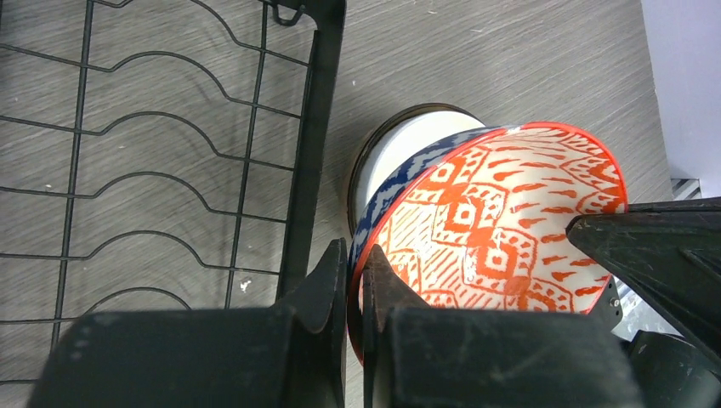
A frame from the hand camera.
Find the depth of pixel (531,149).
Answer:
13.9 centimeters or so.
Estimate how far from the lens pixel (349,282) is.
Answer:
It's about 11.3 centimeters away.
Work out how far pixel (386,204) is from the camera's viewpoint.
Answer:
The depth is 11.3 centimeters.
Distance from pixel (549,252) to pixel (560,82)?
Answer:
approx 28.4 centimeters
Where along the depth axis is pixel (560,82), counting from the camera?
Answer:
The depth is 37.7 centimeters.
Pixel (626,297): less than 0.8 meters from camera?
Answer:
yes
